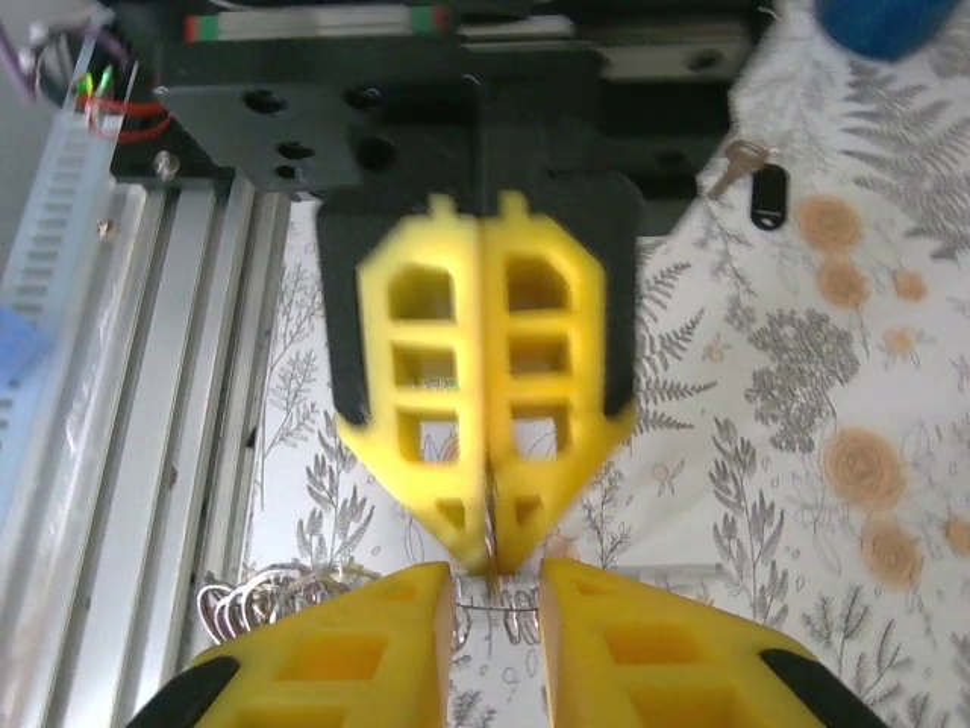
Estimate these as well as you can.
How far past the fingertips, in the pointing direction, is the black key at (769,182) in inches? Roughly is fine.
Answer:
approx. 12 inches
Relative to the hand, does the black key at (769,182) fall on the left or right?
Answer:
right
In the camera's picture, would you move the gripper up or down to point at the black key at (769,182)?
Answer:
up
